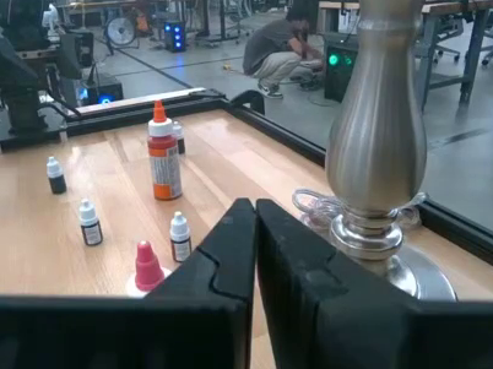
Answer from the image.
For alignment with the tiny bottle at (88,221), the direction of travel is left.
Measured along the approach axis, the fingertips are short of the tiny bottle at (88,221) by 10 inches.
